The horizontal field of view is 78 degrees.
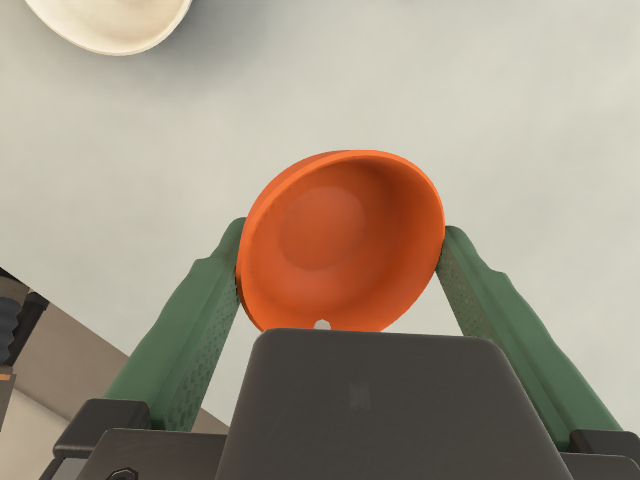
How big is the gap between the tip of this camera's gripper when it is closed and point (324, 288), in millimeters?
23

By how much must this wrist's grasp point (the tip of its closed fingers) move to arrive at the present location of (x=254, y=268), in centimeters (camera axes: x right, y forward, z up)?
(-3.6, -2.0, -1.1)

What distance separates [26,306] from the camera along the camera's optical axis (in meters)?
0.712

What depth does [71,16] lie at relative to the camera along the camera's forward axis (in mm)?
223

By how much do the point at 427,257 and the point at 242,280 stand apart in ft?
0.244

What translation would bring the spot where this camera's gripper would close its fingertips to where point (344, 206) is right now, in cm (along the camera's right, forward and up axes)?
(-0.1, -0.8, 1.3)

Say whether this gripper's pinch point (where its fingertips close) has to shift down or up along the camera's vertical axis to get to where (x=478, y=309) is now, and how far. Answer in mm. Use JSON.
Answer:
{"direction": "down", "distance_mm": 20}

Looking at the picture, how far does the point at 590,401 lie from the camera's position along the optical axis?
0.081 metres

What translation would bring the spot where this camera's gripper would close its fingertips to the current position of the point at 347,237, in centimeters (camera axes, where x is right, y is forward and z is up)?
(0.1, -0.1, 0.1)

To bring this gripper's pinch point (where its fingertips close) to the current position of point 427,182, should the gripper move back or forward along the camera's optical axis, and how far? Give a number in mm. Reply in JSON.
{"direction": "back", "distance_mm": 33}

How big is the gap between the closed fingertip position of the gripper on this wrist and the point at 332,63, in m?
0.138

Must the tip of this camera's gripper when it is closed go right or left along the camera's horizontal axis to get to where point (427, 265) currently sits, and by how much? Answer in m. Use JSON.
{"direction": "right", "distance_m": 0.032}

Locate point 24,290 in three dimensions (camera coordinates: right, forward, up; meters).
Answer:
(-0.492, 0.657, -0.084)

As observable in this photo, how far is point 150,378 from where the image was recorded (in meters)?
0.083

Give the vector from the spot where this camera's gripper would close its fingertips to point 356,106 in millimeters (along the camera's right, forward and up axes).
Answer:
(13, 92, 88)

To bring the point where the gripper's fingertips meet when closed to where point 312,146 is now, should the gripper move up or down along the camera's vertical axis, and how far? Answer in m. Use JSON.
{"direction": "up", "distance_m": 0.065}

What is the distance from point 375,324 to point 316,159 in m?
0.076

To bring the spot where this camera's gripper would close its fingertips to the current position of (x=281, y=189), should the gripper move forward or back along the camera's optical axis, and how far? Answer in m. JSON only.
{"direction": "back", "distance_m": 0.051}

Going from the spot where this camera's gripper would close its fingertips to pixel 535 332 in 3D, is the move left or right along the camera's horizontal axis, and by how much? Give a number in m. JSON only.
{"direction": "right", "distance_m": 0.044}

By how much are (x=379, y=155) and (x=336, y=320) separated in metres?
0.073
